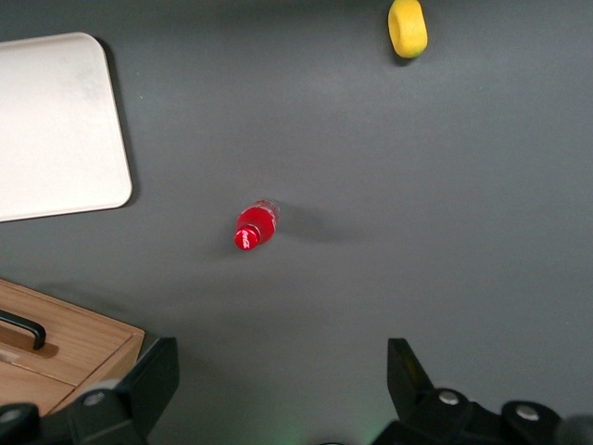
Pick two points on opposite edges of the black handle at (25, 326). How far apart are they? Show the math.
Physical size: about 7.2 cm
Edge pixels: (7, 311), (45, 343)
Apparent size = sqrt((45 - 7)^2 + (343 - 311)^2) = 50 px
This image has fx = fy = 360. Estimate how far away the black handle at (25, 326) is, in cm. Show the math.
Distance from the camera = focal length * physical size / apparent size = 360 * 7.2 / 50 = 51.8 cm
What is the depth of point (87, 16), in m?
0.531
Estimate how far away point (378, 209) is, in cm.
58.1
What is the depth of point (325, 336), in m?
0.623
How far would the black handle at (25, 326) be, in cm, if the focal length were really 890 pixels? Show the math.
Distance from the camera = focal length * physical size / apparent size = 890 * 7.2 / 50 = 128.2 cm
